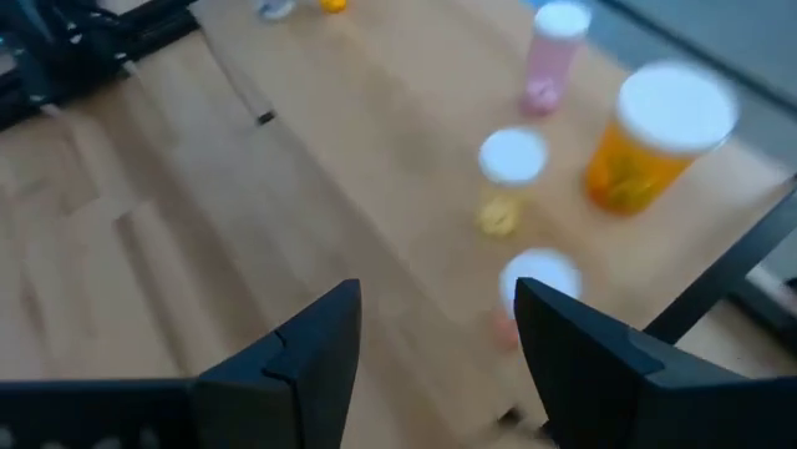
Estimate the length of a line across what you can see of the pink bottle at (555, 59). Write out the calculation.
Real span ≈ 2.2 cm
Opposite edges: (529, 51), (570, 64)
Apparent span = sqrt((570 - 529)^2 + (64 - 51)^2) = 43 px
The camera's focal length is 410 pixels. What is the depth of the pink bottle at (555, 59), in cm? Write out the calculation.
Depth = focal length * real span / apparent span = 410 * 2.2 / 43 = 21.0 cm
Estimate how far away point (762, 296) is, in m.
0.322
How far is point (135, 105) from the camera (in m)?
0.499
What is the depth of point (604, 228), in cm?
21.7
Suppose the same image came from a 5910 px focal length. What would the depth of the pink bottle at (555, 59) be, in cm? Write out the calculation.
Depth = focal length * real span / apparent span = 5910 * 2.2 / 43 = 302.4 cm
